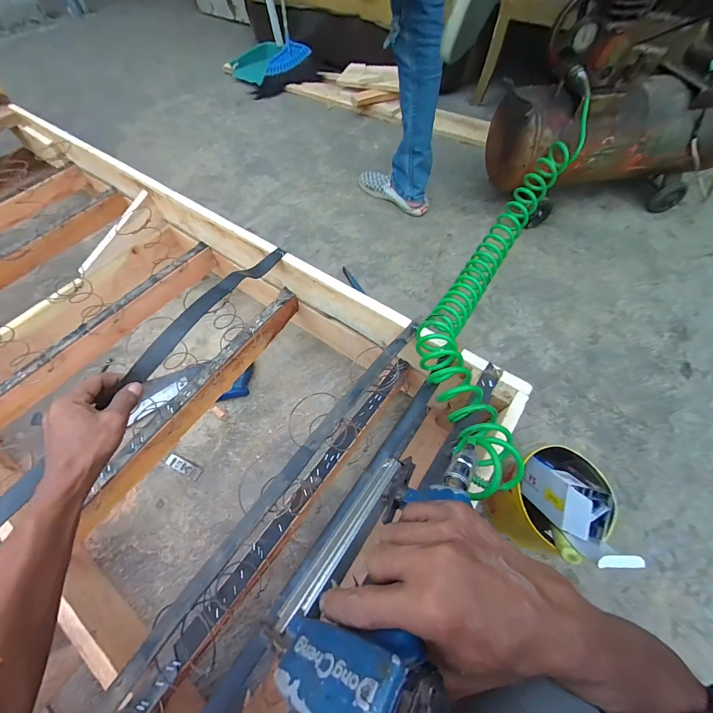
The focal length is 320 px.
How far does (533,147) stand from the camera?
2.571ft

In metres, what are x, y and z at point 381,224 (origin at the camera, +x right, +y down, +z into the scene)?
(0.079, -0.420, 1.025)

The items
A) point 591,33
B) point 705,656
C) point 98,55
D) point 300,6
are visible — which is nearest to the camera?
point 705,656

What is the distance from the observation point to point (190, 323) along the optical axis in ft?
1.512

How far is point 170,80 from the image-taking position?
1548mm

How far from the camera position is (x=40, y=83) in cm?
152.1

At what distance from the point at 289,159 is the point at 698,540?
154.2 cm

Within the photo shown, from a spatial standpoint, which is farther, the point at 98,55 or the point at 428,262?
the point at 98,55

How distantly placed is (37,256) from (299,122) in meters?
1.041

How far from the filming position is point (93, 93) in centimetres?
149.7

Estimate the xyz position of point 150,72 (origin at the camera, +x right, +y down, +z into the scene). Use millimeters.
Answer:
(-1020, -1408, 1595)

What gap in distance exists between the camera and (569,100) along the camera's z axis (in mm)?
728

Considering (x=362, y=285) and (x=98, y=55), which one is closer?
(x=362, y=285)

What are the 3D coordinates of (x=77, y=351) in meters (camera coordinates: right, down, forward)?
(-0.573, -0.010, 0.661)

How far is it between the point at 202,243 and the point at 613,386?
41.84 inches

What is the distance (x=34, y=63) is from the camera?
162.5 centimetres

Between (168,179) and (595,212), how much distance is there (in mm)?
1433

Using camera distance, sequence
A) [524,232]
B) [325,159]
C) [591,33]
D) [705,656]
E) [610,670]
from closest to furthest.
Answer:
1. [610,670]
2. [705,656]
3. [591,33]
4. [524,232]
5. [325,159]

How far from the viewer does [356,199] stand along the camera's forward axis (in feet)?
3.518

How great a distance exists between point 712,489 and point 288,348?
977 millimetres

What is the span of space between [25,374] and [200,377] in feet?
1.134

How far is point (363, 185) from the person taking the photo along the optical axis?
108.4cm
